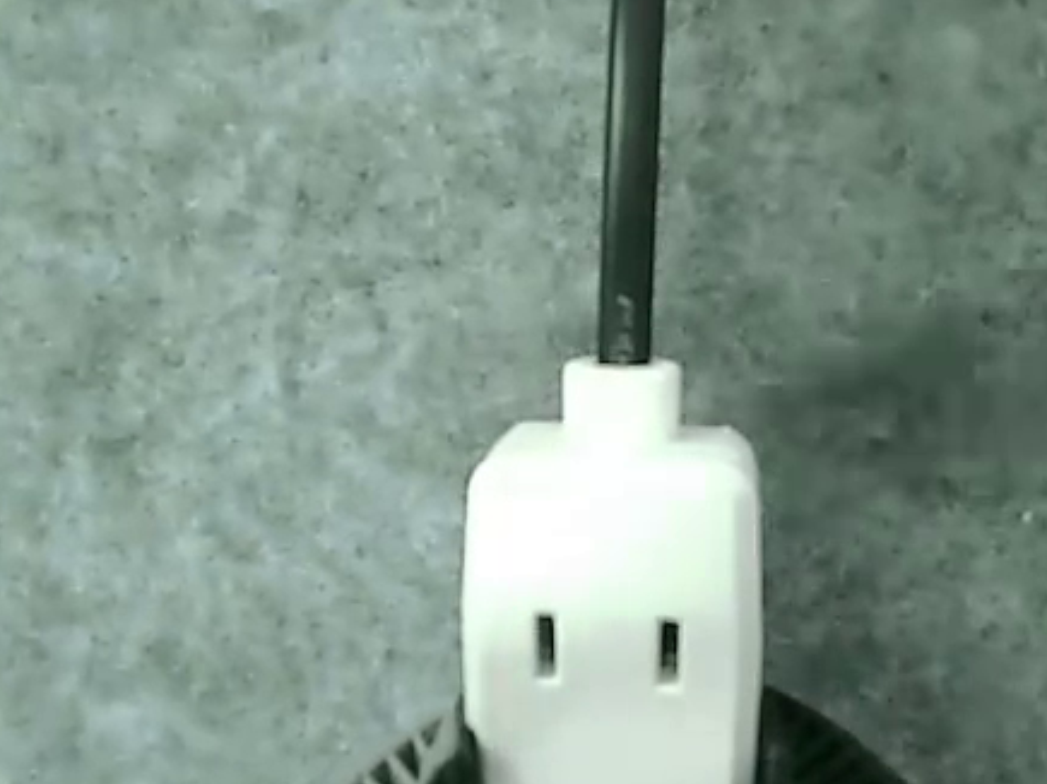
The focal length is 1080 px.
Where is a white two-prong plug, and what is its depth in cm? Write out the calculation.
Location: (614, 515)
Opposite edges: (463, 633), (759, 633)
Size in pixels = 759 - 463 = 296 px
Actual size ≈ 3.0 cm
Distance = focal length * actual size / size in pixels = 1080 * 3.0 / 296 = 10.9 cm
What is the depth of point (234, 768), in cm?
14.2
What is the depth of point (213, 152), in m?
0.14
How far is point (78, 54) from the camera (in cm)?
13.8
